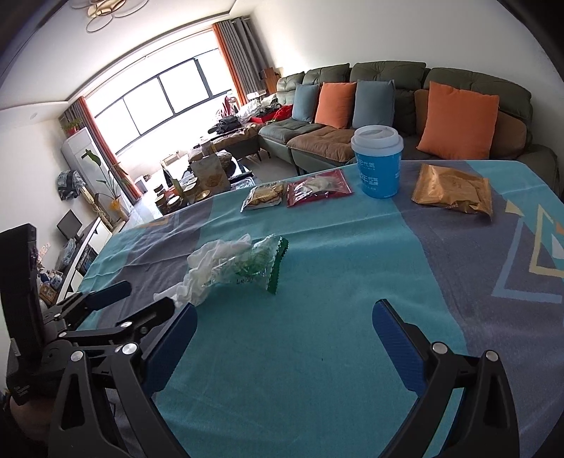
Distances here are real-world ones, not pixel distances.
The spot at pixel (433,327) lies at a distance from the spot at pixel (234,233) of about 24.1 cm.
Of the spot at pixel (121,138) and the spot at pixel (349,356), the one nearer the lens is the spot at pixel (349,356).
Out of the spot at pixel (336,62) and the spot at pixel (183,377), closest to the camera is the spot at pixel (183,377).
For the spot at pixel (433,327) versus the spot at pixel (234,233), the deeper object is the spot at pixel (234,233).
The image puts the spot at pixel (210,274) at a depth of 19.5 cm.
